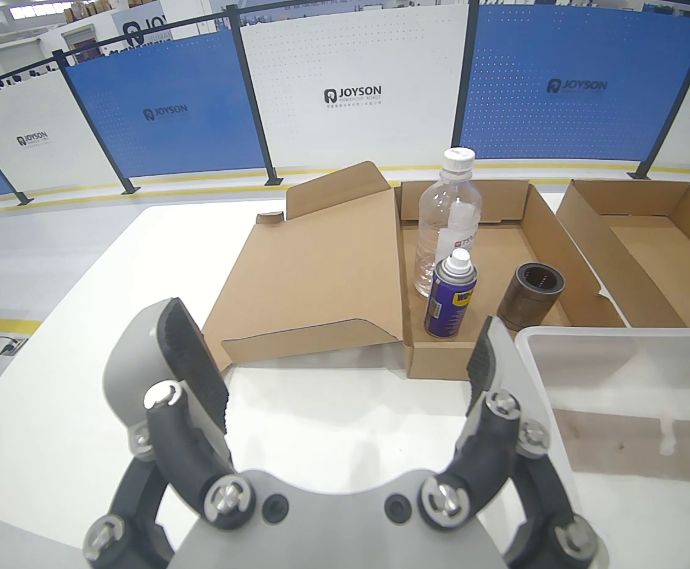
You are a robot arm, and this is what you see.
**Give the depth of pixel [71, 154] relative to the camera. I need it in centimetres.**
It's roughly 268.6 centimetres from the lens.

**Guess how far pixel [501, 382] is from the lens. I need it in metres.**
It's roughly 0.090 metres from the lens.

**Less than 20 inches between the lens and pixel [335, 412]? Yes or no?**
Yes

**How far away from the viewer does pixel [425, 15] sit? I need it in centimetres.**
The depth is 177.8 centimetres.

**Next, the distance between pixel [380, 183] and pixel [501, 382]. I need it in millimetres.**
453 millimetres

